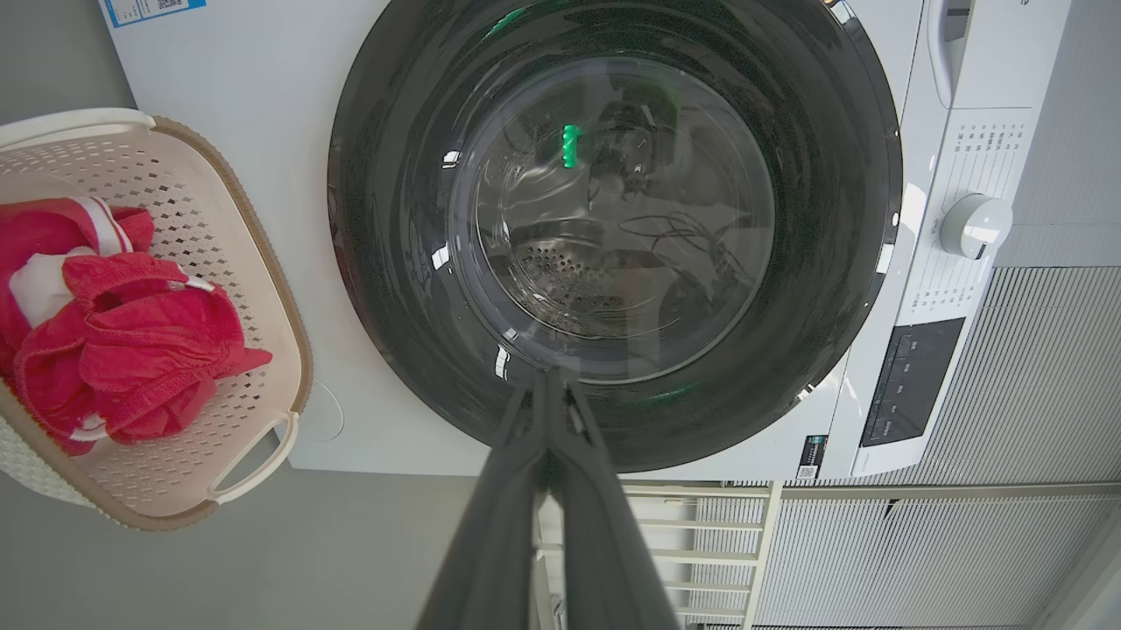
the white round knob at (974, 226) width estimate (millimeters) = 43
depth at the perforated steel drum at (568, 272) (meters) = 0.419
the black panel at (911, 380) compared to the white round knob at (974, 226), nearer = white round knob
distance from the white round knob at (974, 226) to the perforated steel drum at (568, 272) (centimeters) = 33.2
